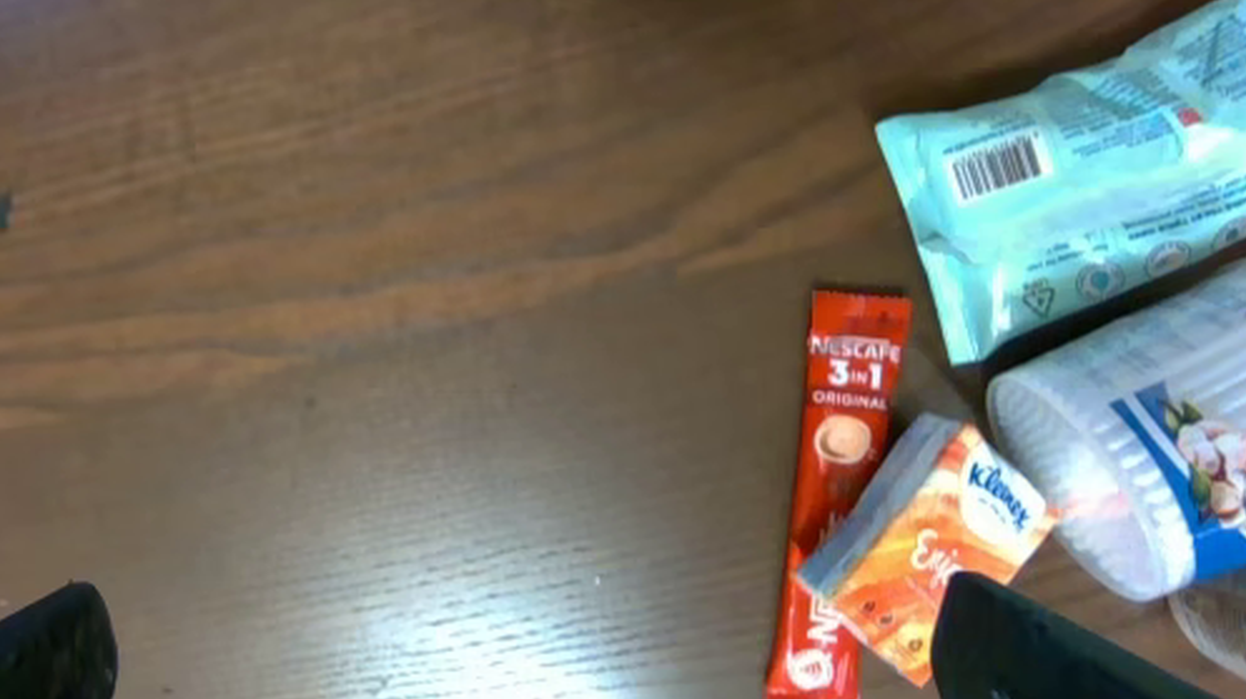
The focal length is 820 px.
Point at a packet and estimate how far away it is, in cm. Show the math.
Pixel: (1081, 184)
Endpoints: (1089, 69), (1169, 272)
Apparent size = √((1169 − 1089)² + (272 − 69)²) = 218 px
Real size ≈ 7.0 cm
Distance = focal length × real size ÷ apparent size = 820 × 7.0 ÷ 218 = 26.3 cm
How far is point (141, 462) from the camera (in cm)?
31.9
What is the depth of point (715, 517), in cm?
29.9
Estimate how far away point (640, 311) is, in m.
0.298
